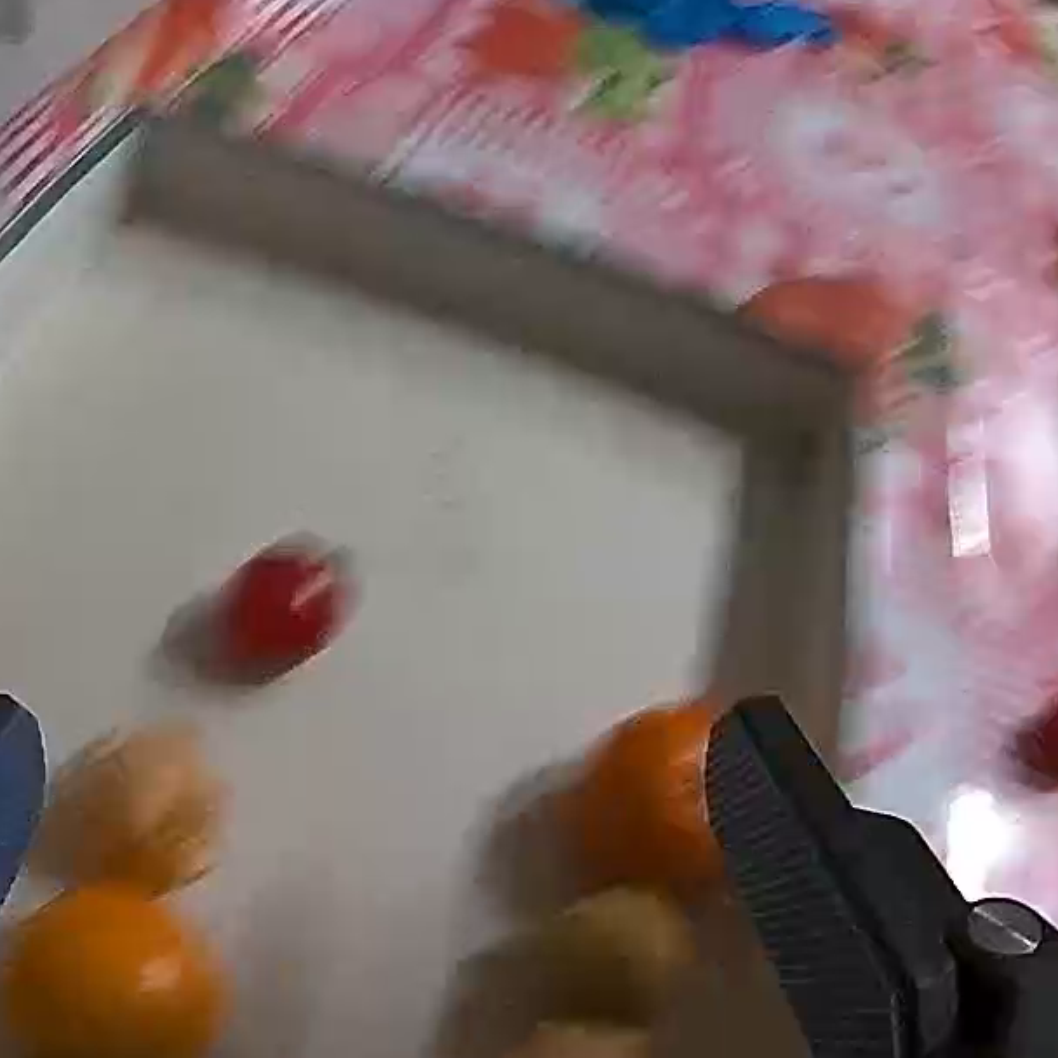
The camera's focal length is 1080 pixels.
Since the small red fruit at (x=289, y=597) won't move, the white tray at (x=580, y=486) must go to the left in the image to meet it.
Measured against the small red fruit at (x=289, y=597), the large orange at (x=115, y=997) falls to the left in the image.
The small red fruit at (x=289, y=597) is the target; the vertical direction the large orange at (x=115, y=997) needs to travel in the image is up.
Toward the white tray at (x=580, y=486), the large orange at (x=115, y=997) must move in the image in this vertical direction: up.
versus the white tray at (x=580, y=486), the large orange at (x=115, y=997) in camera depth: closer
